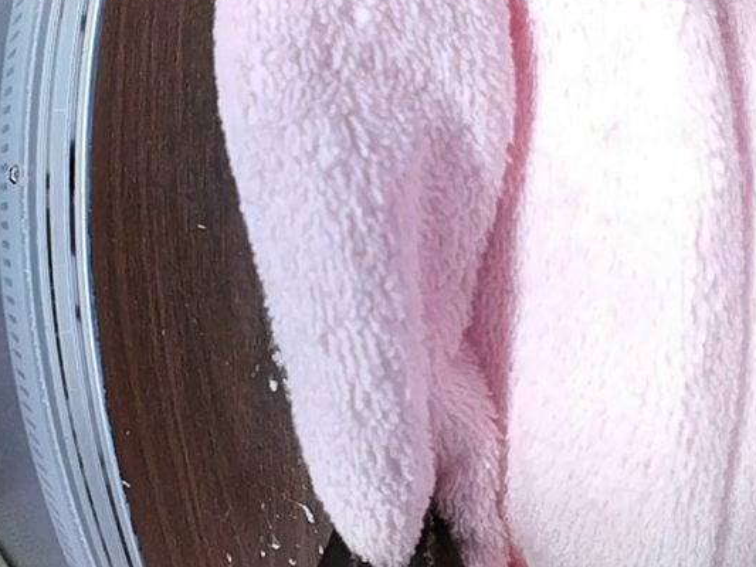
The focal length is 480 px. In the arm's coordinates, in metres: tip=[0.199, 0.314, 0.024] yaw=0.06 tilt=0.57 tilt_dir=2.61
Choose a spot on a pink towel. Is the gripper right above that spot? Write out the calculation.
Pink towel: pixel (596, 376)
Where the gripper would land: (424, 491)
Offset right in the image ≈ 0.038 m
Offset up in the image ≈ 0.042 m
Image right, in the arm's axes = (cos(yaw), sin(yaw)) = (cos(0.06), sin(0.06)) = (0.998, 0.060)
Image up, in the arm's axes = (-sin(yaw), cos(yaw)) = (-0.060, 0.998)
Move = offset right × image right + offset up × image up = 0.038 × (0.998, 0.060) + 0.042 × (-0.060, 0.998) = (0.035, 0.044) m
New position = tip + move = (0.199, 0.314) + (0.035, 0.044) = (0.234, 0.358) m
Length of the move = √(0.035² + 0.044²) = 0.056 m
Lined up (within 0.02 m)? 0.056 ≥ 0.02, so no
